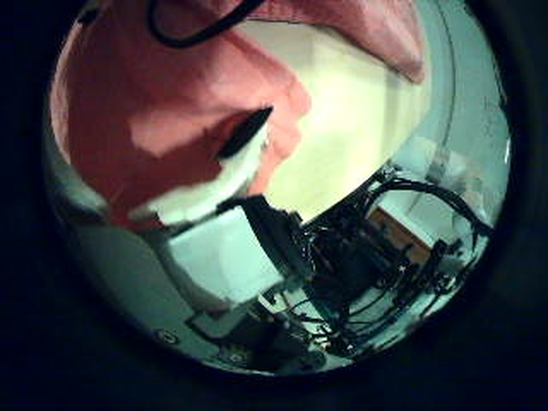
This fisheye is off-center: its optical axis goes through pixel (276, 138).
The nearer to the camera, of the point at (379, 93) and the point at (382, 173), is the point at (379, 93).
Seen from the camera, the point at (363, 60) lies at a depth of 83 millimeters.
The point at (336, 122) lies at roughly 91 millimeters from the camera.
